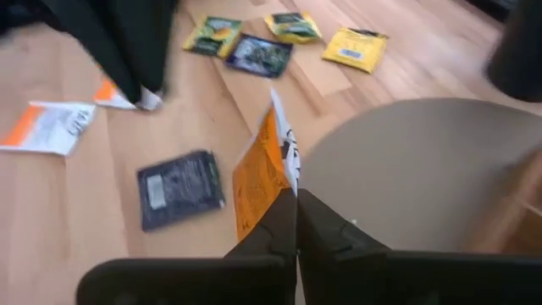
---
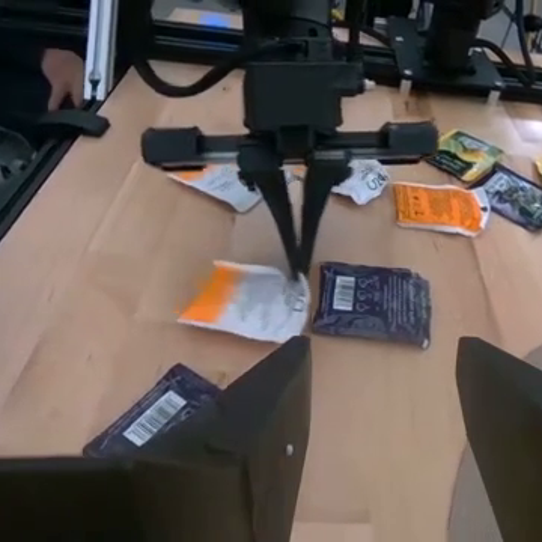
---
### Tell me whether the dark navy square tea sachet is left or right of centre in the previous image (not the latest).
Left.

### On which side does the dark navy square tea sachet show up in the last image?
Right.

